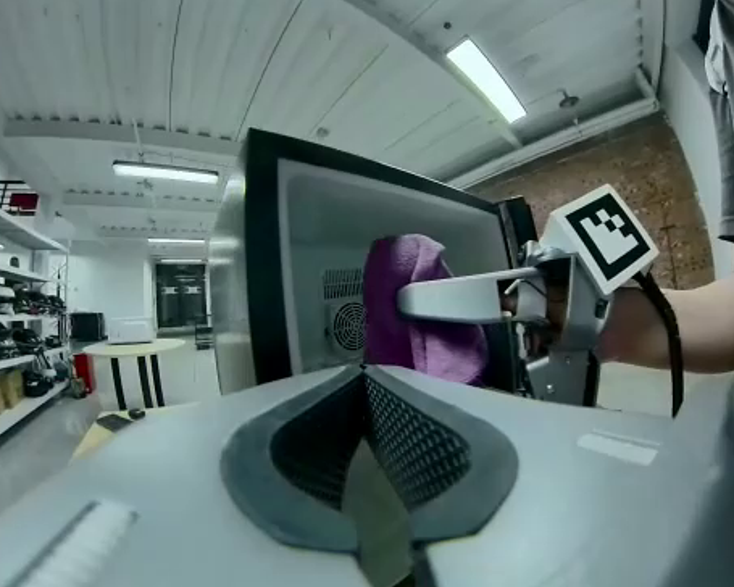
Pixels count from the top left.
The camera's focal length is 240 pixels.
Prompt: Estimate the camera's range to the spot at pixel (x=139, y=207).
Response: Roughly 2.661 m.

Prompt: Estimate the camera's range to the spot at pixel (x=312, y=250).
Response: Roughly 0.377 m.

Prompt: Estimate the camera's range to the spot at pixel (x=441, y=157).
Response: Roughly 2.891 m.

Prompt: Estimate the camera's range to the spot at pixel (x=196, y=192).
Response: Roughly 2.855 m.

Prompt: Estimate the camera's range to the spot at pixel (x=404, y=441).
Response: Roughly 0.086 m.

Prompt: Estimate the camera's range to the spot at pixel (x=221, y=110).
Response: Roughly 1.560 m.

